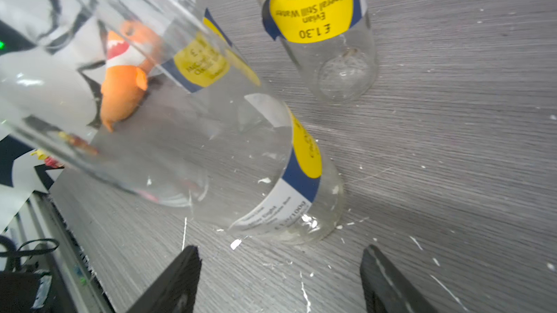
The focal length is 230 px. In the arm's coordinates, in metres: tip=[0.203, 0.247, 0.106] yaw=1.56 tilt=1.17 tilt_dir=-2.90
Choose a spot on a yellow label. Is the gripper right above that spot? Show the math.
Yellow label: at (306, 150)
Spot straight below the gripper: (353, 277)
Error right in the image ≈ 0.008 m (measured parallel to the ground, though from here the point appears left of the landing spot)
Error up in the image ≈ 0.047 m
Image right, in the arm's axes = (cos(yaw), sin(yaw)) = (cos(1.56), sin(1.56)) = (0.011, 1.000)
Image up, in the arm's axes = (-sin(yaw), cos(yaw)) = (-1.000, 0.011)
Move = error right × image right + error up × image up = 0.008 × (0.011, 1.000) + 0.047 × (-1.000, 0.011) = (-0.047, 0.009) m
Goal = tip + move = (0.203, 0.247) + (-0.047, 0.009) = (0.156, 0.256) m
Length of the move = √((-0.047)² + 0.009²) = 0.048 m
Lined up (within 0.02 m)? 0.048 ≥ 0.02, so no
